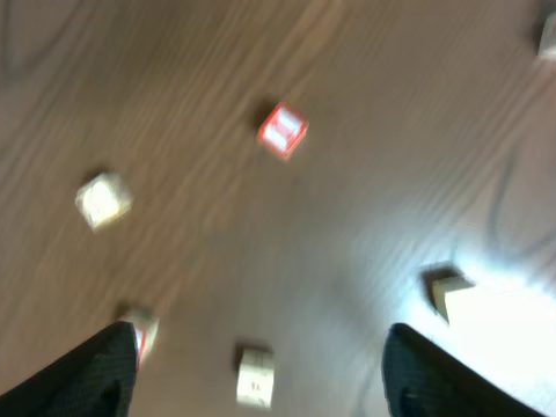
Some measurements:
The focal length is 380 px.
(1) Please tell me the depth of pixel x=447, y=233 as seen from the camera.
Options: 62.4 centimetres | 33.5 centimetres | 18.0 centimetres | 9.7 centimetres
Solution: 33.5 centimetres
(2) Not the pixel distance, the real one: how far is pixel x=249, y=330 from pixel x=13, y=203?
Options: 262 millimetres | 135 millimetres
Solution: 262 millimetres
